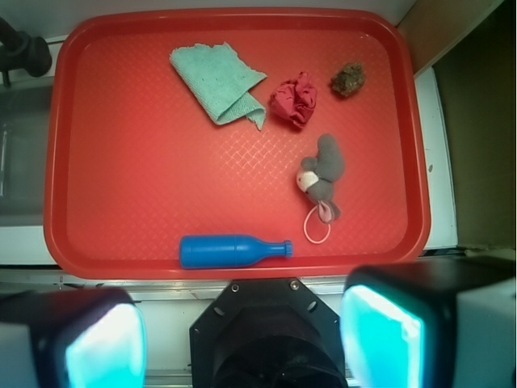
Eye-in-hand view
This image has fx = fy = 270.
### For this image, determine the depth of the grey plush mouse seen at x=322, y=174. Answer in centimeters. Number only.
25.9

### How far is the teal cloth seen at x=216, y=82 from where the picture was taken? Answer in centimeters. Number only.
29.4

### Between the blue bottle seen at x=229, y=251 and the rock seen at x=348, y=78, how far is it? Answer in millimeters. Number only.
226

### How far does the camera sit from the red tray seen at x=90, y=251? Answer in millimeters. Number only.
279

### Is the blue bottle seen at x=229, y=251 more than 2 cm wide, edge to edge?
Yes.

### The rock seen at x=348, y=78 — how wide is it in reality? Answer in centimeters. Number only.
3.8

